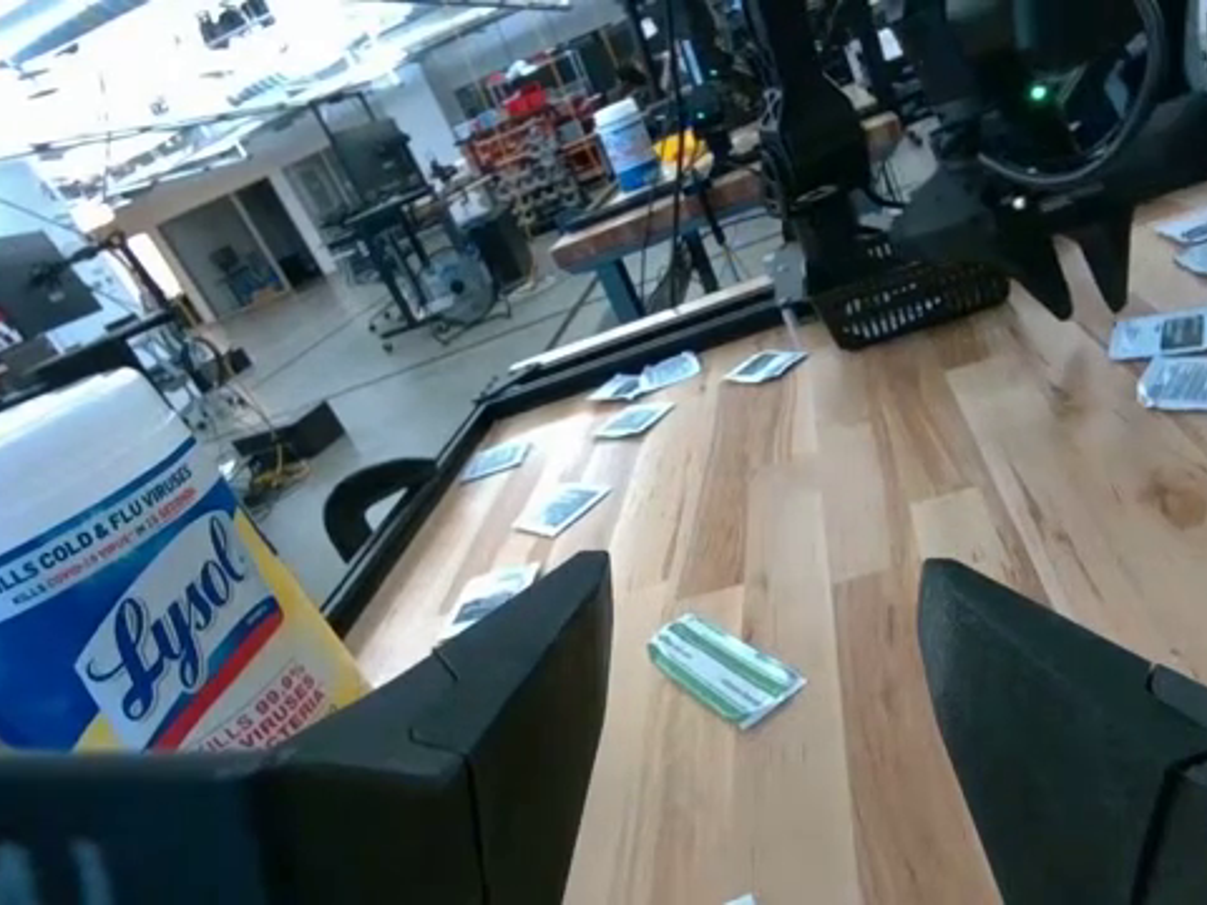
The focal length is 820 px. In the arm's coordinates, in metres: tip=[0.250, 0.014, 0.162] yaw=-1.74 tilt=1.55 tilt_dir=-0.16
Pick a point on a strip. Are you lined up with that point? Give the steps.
Strip: at (722, 667)
Spot straight below the gripper: below the image
Offset right in the image ≈ -0.064 m
Offset up in the image ≈ 0.212 m
Image right, in the arm's axes = (cos(yaw), sin(yaw)) = (cos(-1.74), sin(-1.74)) = (-0.168, -0.986)
Image up, in the arm's axes = (-sin(yaw), cos(yaw)) = (0.986, -0.168)
Move = offset right × image right + offset up × image up = -0.064 × (-0.168, -0.986) + 0.212 × (0.986, -0.168) = (0.220, 0.027) m
New position = tip + move = (0.250, 0.014) + (0.220, 0.027) = (0.470, 0.041) m
Distance to move = √(0.220² + 0.027²) = 0.222 m
Lined up (within 0.02 m)? 0.222 ≥ 0.02, so no
